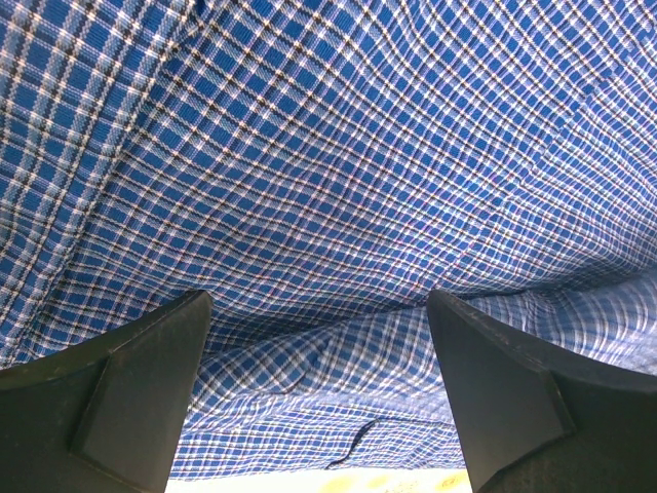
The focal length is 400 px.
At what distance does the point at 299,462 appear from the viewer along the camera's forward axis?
231mm

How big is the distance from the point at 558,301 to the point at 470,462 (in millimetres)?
149

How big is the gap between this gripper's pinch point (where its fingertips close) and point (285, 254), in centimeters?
2.1

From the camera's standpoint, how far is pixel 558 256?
21.2 cm

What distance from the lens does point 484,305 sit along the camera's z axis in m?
0.20

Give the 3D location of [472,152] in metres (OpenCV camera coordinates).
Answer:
(0.058, -0.037, 0.153)

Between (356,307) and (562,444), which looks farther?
(356,307)

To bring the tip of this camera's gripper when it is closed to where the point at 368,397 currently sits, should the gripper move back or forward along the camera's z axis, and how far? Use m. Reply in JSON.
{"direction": "forward", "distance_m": 0.040}

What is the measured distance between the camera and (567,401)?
66 mm

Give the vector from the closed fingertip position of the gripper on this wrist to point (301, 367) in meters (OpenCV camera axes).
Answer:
(-0.007, 0.030, 0.016)

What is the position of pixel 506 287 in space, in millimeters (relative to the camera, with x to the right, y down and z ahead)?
(98, 19, 211)

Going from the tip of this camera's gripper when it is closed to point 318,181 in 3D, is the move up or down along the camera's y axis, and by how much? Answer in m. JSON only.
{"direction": "up", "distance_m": 0.042}

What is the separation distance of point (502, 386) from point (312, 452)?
0.17 metres

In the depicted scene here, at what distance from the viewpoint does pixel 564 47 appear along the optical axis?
0.14m

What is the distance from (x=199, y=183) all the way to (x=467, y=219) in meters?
0.11

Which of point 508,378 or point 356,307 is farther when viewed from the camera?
point 356,307

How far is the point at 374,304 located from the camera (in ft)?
0.61

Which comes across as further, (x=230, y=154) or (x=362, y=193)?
(x=362, y=193)

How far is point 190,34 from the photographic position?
3.97 inches

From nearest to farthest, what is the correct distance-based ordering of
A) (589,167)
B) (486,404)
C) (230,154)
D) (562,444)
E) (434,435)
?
(562,444)
(486,404)
(230,154)
(589,167)
(434,435)

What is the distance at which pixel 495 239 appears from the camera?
0.19 m

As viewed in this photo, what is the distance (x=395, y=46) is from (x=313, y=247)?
0.242 ft

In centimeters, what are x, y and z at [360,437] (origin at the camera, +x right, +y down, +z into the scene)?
(2.4, 11.0, 23.7)

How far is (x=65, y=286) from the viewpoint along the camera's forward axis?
0.429 ft

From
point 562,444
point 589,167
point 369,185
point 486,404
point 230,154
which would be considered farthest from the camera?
point 589,167

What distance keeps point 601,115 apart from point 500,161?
0.05 m

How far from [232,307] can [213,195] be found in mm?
50
